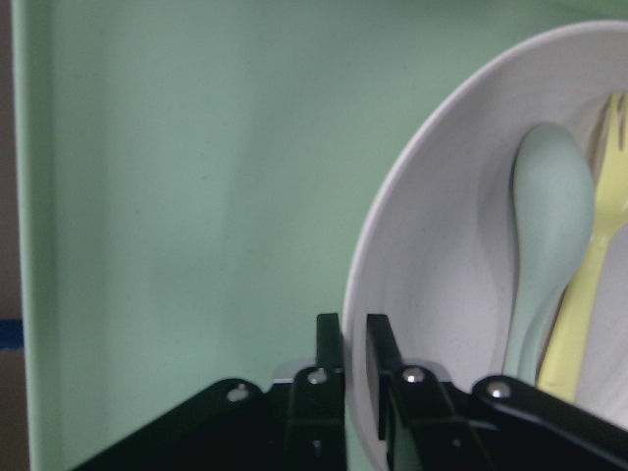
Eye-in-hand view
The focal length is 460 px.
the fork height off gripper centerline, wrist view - 3 cm down.
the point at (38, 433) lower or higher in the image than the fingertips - Lower.
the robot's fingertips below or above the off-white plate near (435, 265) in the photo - Below.
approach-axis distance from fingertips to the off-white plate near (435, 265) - 3 cm.
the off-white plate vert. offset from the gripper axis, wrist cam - 2 cm up.
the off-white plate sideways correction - 3 cm right.
